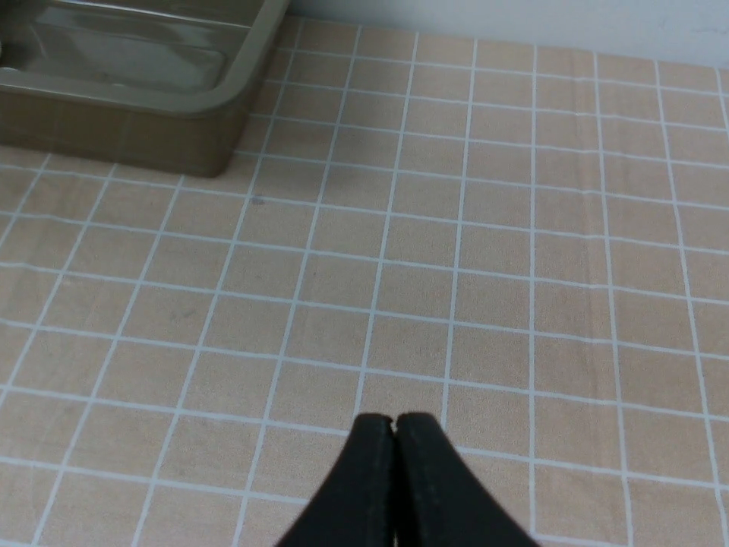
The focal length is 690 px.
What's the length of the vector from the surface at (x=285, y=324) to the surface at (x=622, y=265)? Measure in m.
0.217 m.
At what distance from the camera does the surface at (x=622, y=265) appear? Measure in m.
0.441 m.
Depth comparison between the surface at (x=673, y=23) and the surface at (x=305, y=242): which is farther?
The surface at (x=673, y=23).
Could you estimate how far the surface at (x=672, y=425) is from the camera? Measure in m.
0.377 m.
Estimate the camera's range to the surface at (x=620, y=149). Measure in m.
0.502 m.
